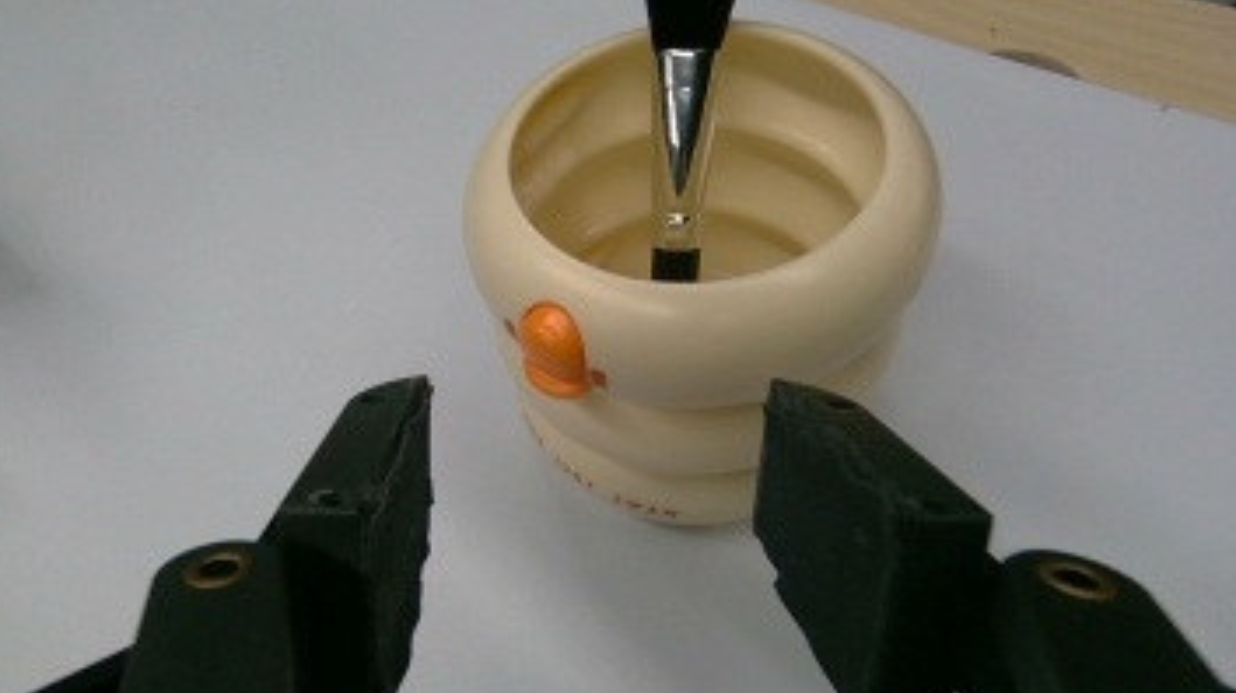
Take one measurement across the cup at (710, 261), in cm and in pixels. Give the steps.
Actual size ≈ 10.3 cm
Edges: (525, 95), (858, 394)
Size in pixels = √((858 − 525)² + (394 − 95)²) = 448 px
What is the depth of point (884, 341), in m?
0.173
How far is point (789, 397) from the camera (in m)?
0.095
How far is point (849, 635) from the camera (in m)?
0.078
